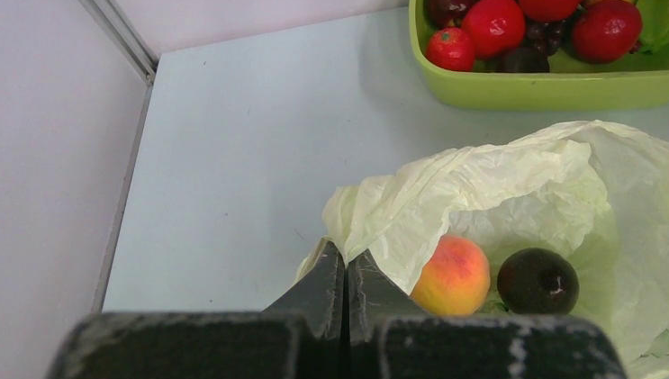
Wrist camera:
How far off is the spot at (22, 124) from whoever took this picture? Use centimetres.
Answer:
45.4cm.
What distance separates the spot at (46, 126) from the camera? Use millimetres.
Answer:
485mm.
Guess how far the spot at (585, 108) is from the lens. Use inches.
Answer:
18.0in.
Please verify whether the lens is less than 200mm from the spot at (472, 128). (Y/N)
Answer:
N.
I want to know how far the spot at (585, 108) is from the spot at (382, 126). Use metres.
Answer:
0.249m.
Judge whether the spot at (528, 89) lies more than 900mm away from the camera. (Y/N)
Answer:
N.
